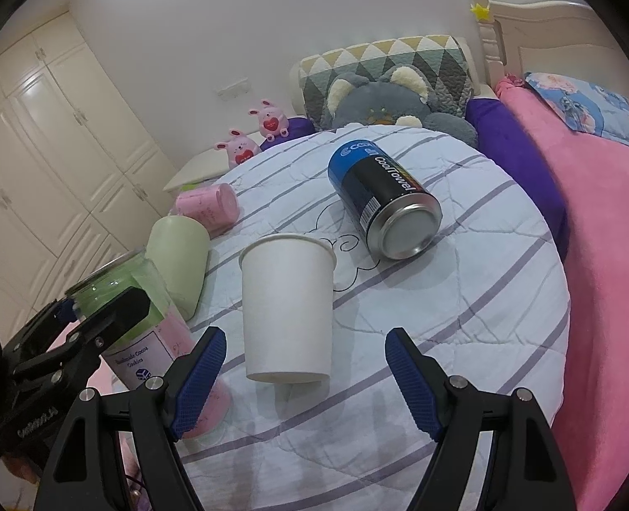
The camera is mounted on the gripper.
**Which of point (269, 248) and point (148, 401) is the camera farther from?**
point (269, 248)

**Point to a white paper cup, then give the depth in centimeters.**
(288, 309), 14.3 centimeters

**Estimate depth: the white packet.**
I can't spot any white packet.

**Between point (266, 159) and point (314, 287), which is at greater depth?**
point (266, 159)

